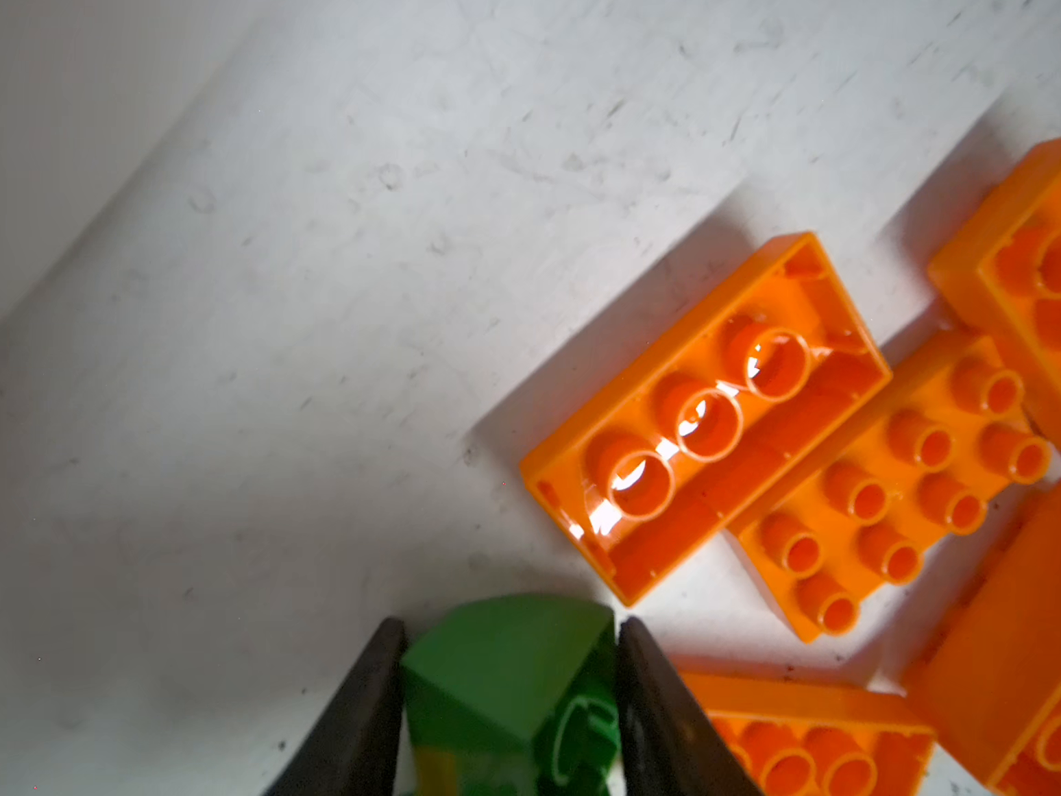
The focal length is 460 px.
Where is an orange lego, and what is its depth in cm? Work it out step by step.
Location: (765, 369)
Edges: (570, 538), (847, 295)
Size in the image = √((847 − 570)² + (538 − 295)²) = 368 px
Real size ≈ 6.5 cm
Distance from the camera = focal length × real size ÷ size in the image = 460 × 6.5 ÷ 368 = 8.1 cm
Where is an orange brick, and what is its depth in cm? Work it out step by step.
Location: (902, 477)
Edges: (765, 586), (1020, 380)
Size in the image = √((1020 − 765)² + (586 − 380)²) = 328 px
Real size ≈ 6.2 cm
Distance from the camera = focal length × real size ÷ size in the image = 460 × 6.2 ÷ 328 = 8.7 cm
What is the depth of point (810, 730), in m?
0.107
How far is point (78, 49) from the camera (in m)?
0.069
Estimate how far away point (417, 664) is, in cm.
8.3
